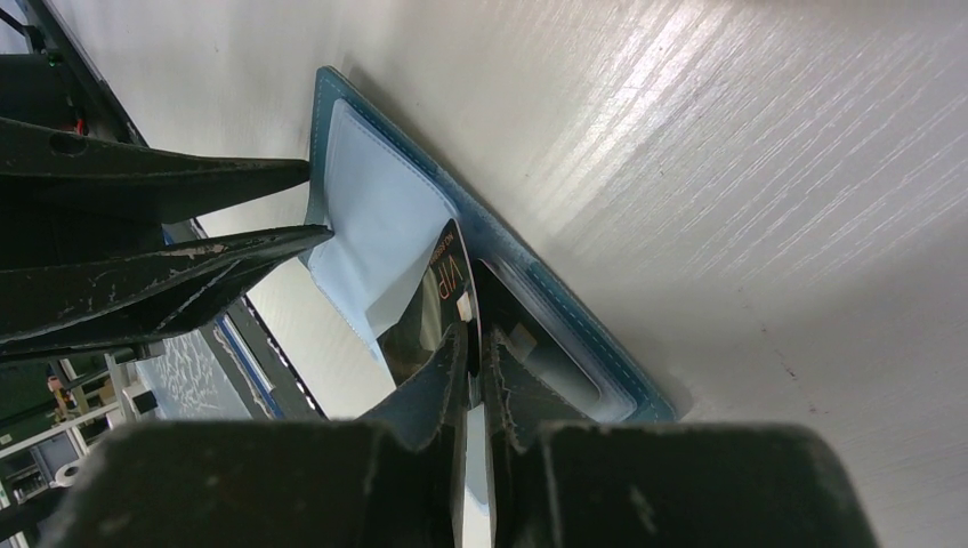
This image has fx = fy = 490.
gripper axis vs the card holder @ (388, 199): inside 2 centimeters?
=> no
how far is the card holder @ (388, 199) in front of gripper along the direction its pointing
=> 46 millimeters
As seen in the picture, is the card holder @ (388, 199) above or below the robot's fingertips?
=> above
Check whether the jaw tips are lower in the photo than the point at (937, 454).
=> no
